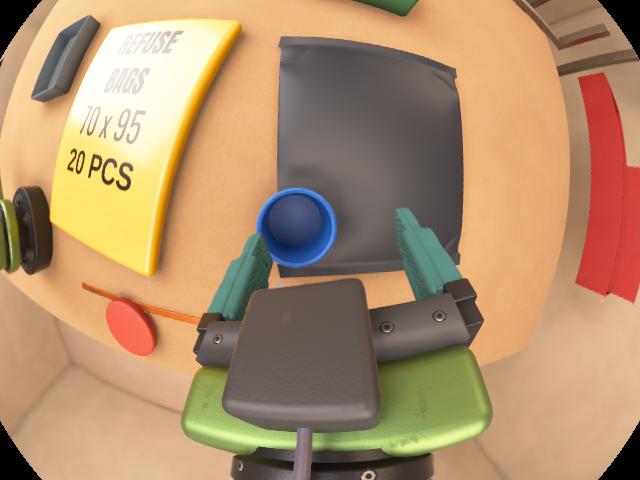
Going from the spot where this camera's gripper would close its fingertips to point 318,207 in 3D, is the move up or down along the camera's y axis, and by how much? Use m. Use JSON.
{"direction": "up", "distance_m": 0.031}

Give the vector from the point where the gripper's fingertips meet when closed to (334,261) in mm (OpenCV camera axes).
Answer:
(10, 27, 99)

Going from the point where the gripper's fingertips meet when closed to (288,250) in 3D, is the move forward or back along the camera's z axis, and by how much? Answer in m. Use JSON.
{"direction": "forward", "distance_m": 0.066}

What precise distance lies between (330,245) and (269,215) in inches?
3.20

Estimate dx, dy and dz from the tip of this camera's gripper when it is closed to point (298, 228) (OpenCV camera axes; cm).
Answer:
(-3.0, -1.0, 8.0)

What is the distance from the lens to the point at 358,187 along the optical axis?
0.23 meters

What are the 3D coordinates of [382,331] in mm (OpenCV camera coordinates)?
(19, 28, 63)

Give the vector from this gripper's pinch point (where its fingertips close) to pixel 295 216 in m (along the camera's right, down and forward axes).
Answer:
(-0.033, -0.023, 0.077)

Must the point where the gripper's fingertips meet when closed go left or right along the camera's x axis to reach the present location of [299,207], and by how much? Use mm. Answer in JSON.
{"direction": "left", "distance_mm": 29}

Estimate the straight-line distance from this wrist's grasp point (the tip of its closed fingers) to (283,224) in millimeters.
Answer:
91

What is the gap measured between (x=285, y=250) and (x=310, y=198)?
0.188 ft

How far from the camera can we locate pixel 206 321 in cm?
9.1

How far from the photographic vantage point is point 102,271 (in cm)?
21.8

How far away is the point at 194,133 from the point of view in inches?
8.19

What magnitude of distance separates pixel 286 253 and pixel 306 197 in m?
0.06

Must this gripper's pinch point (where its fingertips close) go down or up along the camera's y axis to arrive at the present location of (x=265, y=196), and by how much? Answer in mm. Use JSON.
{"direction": "up", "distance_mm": 46}

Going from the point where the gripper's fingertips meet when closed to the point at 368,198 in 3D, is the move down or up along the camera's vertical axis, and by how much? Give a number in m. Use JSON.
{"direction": "up", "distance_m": 0.044}

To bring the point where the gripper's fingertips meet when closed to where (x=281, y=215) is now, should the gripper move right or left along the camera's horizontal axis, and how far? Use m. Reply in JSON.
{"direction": "left", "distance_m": 0.048}

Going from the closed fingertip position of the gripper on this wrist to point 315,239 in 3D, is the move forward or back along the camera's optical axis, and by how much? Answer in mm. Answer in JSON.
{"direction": "forward", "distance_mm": 76}

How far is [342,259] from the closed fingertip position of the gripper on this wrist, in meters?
0.10
